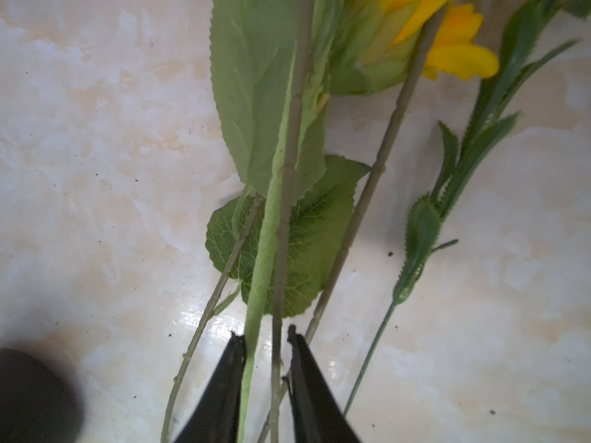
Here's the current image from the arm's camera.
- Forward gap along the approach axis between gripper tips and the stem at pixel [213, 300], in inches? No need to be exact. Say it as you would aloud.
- Two inches
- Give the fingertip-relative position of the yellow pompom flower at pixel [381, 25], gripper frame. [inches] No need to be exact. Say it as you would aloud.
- Right one inch, then up four inches, then forward one inch
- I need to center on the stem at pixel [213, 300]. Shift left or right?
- Left
